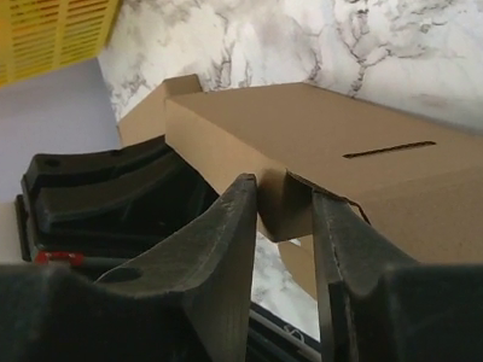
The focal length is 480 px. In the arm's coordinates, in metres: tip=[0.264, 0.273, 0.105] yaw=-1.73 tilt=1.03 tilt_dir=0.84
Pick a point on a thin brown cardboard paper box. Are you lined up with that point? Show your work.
Thin brown cardboard paper box: at (458, 198)
Going straight down, the gripper lands at: (317, 174)
Offset right in the image ≈ 0.036 m
Offset up in the image ≈ -0.001 m
Image right, in the arm's axes = (cos(yaw), sin(yaw)) = (cos(-1.73), sin(-1.73)) = (-0.159, -0.987)
Image up, in the arm's axes = (-sin(yaw), cos(yaw)) = (0.987, -0.159)
Move = offset right × image right + offset up × image up = 0.036 × (-0.159, -0.987) + (-0.001) × (0.987, -0.159) = (-0.007, -0.035) m
New position = tip + move = (0.264, 0.273) + (-0.007, -0.035) = (0.257, 0.238) m
Length of the move = √((-0.007)² + (-0.035)²) = 0.036 m
Lined up (within 0.02 m)? 0.036 ≥ 0.02, so no
